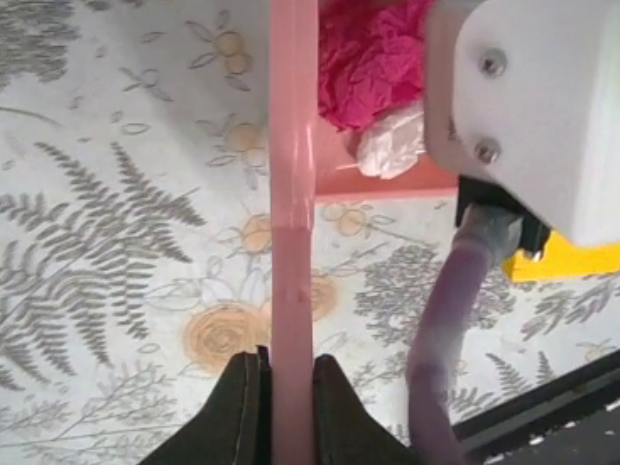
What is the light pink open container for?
Holding small items
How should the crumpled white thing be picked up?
Gently, with a light pinch
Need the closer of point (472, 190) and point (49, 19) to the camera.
Point (472, 190)
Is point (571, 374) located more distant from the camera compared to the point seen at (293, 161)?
Yes
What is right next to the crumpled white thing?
A bright pink crumpled thing
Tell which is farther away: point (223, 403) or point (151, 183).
Point (151, 183)
